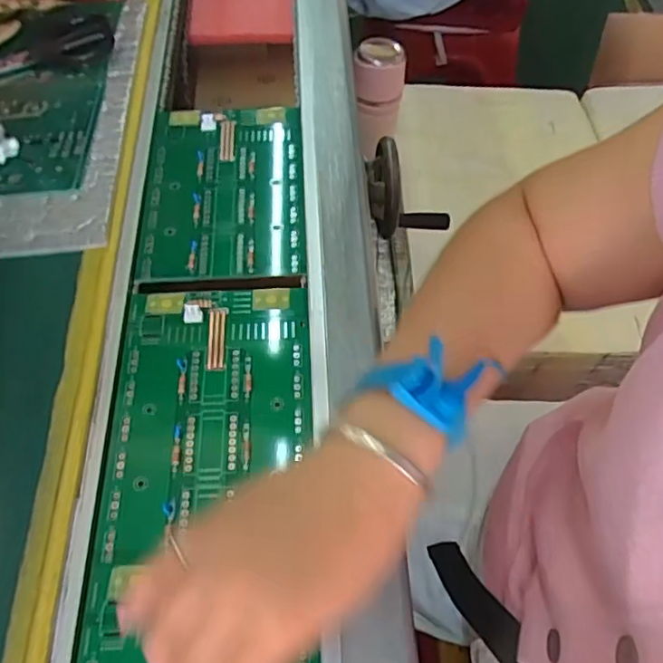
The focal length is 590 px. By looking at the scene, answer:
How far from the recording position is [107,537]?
0.329 meters

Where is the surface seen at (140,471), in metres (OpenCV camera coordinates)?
(-0.113, 0.083, 0.349)

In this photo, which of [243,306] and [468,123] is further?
[468,123]

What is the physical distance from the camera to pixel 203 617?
0.228m

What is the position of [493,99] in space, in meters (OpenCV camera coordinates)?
(0.234, -0.336, 0.850)

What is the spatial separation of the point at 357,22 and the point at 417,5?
0.110 meters

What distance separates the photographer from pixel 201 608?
228 mm

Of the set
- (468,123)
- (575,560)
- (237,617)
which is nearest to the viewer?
(237,617)

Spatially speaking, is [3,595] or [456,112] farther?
[456,112]

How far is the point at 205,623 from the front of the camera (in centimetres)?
22.8

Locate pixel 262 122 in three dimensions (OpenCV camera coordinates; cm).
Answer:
(-6.0, -18.0, 50.7)

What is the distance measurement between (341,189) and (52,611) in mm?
329

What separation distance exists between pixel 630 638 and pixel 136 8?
2.009 ft

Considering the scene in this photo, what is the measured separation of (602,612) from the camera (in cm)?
25.8

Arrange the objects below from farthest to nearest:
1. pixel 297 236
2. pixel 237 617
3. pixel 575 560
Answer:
pixel 297 236 > pixel 575 560 > pixel 237 617

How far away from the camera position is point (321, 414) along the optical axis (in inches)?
14.34

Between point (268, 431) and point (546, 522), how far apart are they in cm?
16.8

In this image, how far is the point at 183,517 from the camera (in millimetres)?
334

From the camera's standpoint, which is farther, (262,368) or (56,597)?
(262,368)

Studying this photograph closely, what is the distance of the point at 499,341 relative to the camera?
0.313m

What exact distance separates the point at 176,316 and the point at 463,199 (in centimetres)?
48.9

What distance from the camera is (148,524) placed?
0.332 meters

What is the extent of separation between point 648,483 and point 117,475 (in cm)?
27.9
